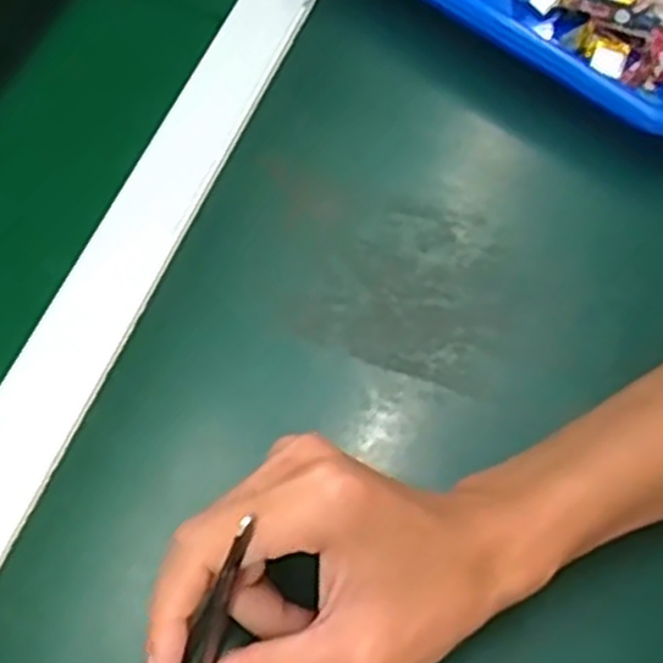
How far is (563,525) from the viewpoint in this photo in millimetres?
334

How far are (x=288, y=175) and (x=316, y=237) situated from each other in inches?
1.53

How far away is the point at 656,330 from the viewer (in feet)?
1.454

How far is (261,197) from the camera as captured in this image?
452mm

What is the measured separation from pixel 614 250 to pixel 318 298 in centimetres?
15.1

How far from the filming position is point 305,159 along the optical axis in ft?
1.531

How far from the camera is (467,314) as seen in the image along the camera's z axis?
435 mm

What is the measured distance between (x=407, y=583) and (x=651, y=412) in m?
0.130

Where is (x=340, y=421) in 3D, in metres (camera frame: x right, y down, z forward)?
(0.003, 0.040, 0.405)

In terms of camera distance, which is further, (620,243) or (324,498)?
(620,243)

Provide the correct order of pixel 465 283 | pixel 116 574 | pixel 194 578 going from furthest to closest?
1. pixel 465 283
2. pixel 116 574
3. pixel 194 578

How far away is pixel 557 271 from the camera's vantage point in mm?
448

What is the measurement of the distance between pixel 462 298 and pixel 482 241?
0.123 ft

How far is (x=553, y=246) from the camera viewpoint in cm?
45.6

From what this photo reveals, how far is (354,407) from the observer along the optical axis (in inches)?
16.09

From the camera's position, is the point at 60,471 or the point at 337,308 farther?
the point at 337,308

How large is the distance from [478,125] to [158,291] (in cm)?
21.5

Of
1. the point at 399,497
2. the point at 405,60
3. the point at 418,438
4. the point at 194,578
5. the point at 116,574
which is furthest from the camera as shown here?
the point at 405,60

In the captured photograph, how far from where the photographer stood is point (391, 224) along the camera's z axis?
462 millimetres

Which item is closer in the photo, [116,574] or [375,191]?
[116,574]

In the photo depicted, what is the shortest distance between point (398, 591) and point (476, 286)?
0.190 metres

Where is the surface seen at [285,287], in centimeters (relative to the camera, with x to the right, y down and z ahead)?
(-2.3, -2.1, 43.0)

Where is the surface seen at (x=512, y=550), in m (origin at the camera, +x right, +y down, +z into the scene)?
(0.065, 0.079, 0.329)
